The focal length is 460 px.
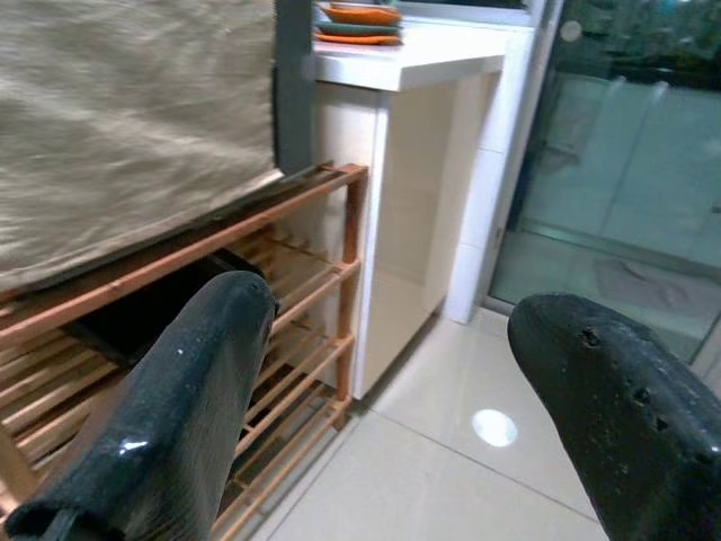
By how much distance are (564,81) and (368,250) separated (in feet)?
2.36

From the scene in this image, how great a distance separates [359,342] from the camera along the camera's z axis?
901mm

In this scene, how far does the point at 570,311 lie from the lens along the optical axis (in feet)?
0.26

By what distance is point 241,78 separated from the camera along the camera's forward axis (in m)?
0.46

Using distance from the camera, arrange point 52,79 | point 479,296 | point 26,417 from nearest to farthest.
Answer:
point 52,79 → point 26,417 → point 479,296

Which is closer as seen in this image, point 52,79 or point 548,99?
point 52,79

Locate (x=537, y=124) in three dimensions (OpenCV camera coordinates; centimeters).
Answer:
(46.9, -37.3, 116.5)

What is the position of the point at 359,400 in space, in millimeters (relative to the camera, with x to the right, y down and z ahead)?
(4, 314, 1058)

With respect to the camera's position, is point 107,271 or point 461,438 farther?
point 461,438

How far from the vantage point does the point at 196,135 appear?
17.11 inches

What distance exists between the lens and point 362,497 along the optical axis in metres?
0.87

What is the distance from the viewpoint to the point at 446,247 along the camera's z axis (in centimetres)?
113.2

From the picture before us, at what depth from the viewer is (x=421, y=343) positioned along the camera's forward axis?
4.098 feet

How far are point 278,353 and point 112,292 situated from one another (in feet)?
1.47

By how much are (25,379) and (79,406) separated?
0.07m

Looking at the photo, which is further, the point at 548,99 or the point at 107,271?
the point at 548,99

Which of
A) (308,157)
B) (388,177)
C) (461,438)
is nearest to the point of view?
(308,157)

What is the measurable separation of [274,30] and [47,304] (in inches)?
13.64

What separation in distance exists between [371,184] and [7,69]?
509 mm

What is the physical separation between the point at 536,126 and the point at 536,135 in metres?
0.02

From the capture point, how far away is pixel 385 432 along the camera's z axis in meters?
0.99

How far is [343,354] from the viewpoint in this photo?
2.912 ft

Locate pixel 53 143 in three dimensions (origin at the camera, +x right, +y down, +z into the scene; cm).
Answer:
(-22.5, -9.2, 33.1)
